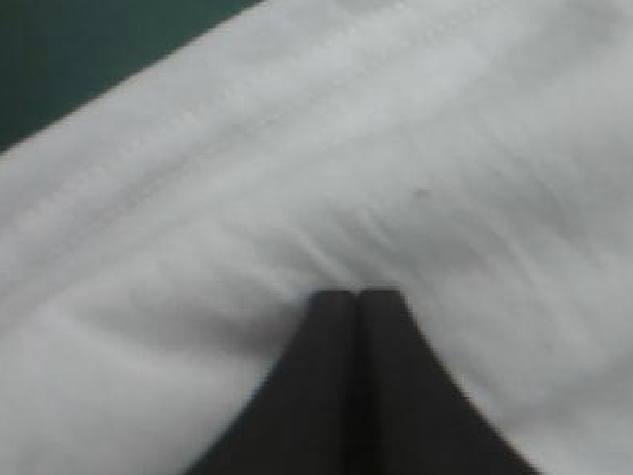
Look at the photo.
Q: What distance is point (370,405) from the camera at? (Unit: cm) Answer in JSON.
A: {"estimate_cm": 9.5}
Q: Give the depth of point (308,12) relative to the camera. (Unit: cm) Answer in JSON.
A: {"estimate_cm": 12.6}
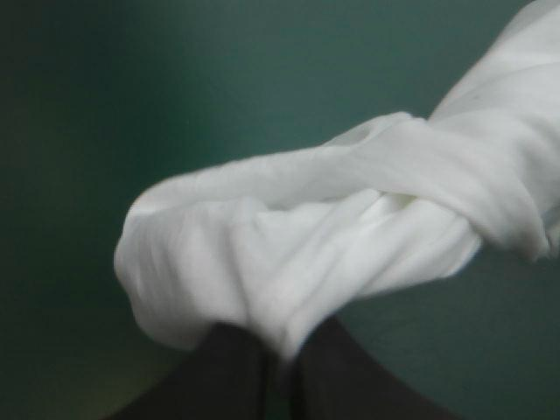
Q: What distance is point (503,308) from the camera at? (Unit: cm) Answer in JSON.
A: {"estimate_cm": 28.4}
Q: Give the depth of point (201,73) relative to the camera. (Unit: cm) Answer in JSON.
A: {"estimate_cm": 33.6}
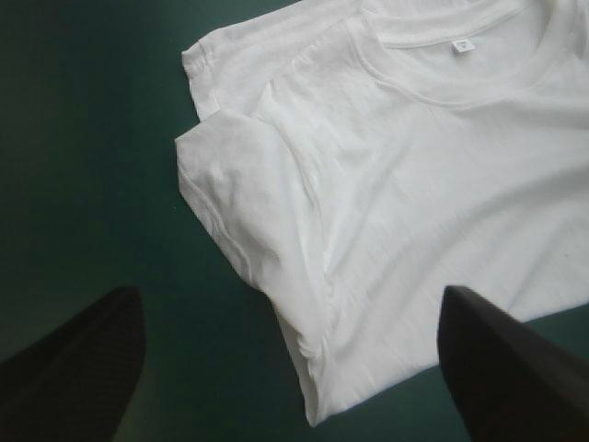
Q: What distance is point (73,280) from the camera at? (Unit: cm) Answer in JSON.
A: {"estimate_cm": 33.9}
Q: Give the depth of point (171,250) relative to the camera. (Unit: cm) Answer in JSON.
A: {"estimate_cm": 34.7}
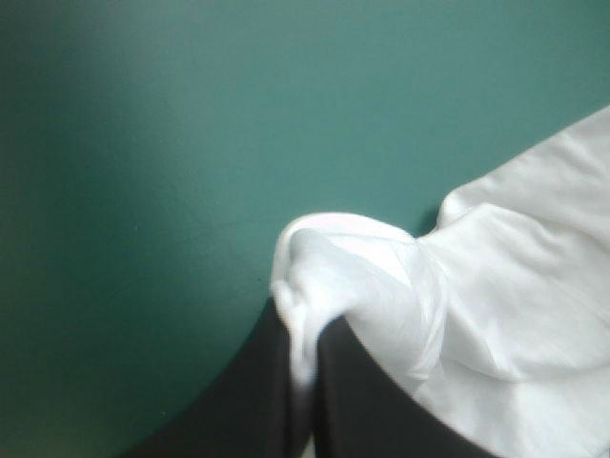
Q: What distance is point (457,135) from the camera at? (Unit: cm) Answer in JSON.
A: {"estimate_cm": 40.7}
Q: Give the depth of point (477,198) relative to the camera. (Unit: cm) Answer in JSON.
A: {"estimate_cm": 37.5}
